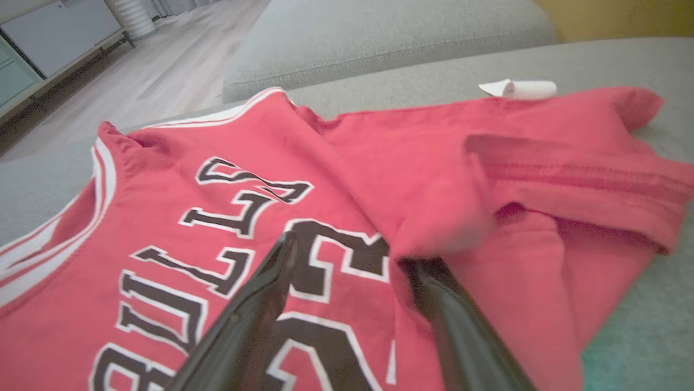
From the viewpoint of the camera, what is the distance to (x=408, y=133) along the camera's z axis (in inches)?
6.68

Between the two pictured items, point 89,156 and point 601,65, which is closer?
point 601,65

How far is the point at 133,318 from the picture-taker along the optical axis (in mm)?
117

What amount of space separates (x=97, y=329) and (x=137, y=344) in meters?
0.03

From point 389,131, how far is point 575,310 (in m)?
0.13

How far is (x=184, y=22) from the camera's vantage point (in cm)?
249.7

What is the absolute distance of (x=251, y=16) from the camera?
2.06m

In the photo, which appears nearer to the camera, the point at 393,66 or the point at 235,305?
the point at 235,305

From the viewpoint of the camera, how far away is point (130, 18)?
2291 mm

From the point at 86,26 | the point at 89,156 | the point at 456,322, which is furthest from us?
the point at 86,26

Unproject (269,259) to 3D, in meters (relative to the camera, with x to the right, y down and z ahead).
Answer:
(-0.026, 0.014, 0.090)

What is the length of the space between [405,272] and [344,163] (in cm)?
7.3

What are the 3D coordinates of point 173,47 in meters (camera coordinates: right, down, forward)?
(-1.299, -1.273, 1.944)

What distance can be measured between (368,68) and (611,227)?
0.37 m

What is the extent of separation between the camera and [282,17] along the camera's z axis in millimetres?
498

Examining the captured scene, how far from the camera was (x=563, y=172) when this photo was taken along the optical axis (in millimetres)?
106

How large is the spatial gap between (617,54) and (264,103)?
30.3cm

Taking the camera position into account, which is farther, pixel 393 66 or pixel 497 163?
pixel 393 66

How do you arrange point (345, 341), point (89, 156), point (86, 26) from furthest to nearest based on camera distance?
1. point (86, 26)
2. point (89, 156)
3. point (345, 341)

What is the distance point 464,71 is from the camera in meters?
0.23

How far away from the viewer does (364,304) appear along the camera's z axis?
10.0 cm

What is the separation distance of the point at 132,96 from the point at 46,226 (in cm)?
176.5

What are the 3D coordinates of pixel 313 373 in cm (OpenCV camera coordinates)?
(-1.1, 5.2, 8.8)
